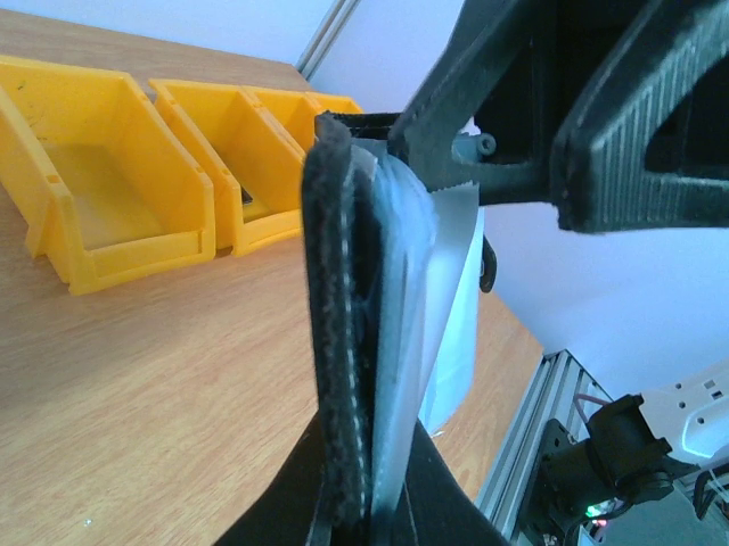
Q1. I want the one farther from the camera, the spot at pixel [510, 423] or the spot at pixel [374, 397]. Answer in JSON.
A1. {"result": "spot at pixel [510, 423]"}

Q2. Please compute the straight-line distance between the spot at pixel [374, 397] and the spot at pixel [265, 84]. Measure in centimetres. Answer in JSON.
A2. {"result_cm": 76.5}

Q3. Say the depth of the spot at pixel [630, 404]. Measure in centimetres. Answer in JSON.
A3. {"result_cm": 44.7}

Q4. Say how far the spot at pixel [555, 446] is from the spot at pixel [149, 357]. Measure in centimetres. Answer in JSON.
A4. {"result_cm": 48.3}

